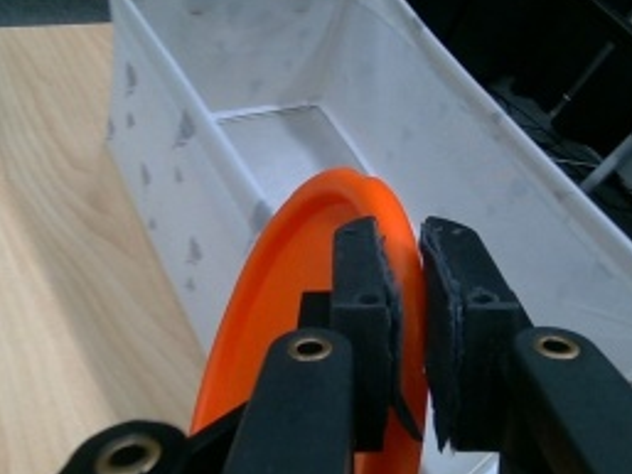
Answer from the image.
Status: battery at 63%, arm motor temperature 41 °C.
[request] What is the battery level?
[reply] 63%
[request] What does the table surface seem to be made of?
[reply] It seems to be made of light wood or a wood-look laminate.
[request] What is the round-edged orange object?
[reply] It looks like an orange plate or shallow dish.
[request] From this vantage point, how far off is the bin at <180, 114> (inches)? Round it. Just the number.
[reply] 14
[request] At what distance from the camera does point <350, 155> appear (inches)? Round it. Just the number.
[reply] 25
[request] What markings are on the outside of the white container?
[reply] It has small scattered grey shapes printed on it.
